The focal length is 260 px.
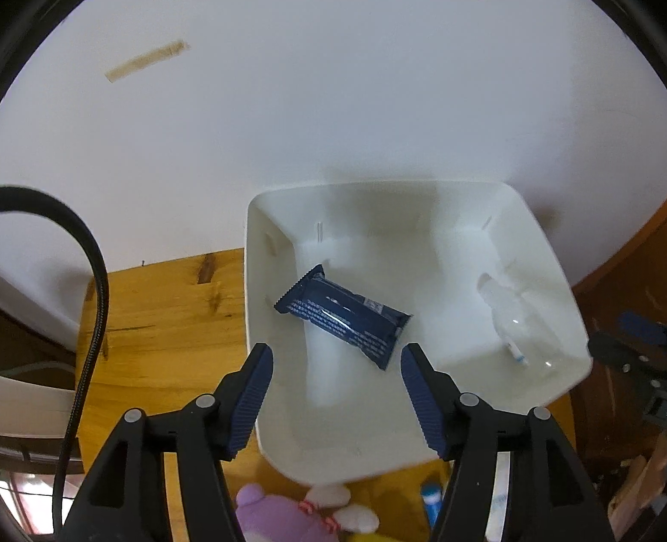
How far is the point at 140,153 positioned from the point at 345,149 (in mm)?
194

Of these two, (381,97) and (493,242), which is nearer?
(381,97)

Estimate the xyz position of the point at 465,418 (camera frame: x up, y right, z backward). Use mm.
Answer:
(-43, 40, -62)

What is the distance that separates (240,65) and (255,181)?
0.119 meters

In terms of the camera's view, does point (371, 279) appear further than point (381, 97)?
Yes

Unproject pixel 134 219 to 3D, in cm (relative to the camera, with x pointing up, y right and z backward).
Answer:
(6.2, -22.7, -23.5)

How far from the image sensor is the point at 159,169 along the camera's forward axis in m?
0.196

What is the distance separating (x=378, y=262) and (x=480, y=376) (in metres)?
0.174

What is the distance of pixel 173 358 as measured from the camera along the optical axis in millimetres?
241

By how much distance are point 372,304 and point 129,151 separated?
10.94 inches

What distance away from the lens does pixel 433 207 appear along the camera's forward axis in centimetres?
28.0

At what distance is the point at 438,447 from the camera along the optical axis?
6.2 centimetres

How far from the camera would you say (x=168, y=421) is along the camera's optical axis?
0.059 m

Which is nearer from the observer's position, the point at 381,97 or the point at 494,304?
the point at 381,97

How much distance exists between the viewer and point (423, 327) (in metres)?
0.266

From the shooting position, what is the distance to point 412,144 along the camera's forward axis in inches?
9.09

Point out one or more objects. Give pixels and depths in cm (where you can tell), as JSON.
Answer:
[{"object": "black cable", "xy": [101, 309]}, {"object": "white plastic bin", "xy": [265, 218], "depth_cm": 25.8}, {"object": "clear plastic bottle", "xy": [512, 325]}, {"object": "wooden table", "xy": [163, 321], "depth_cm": 26.1}, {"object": "purple plush toy", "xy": [274, 522]}, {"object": "dark blue snack packet", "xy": [342, 323], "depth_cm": 24.2}]

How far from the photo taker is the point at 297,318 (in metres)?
0.256
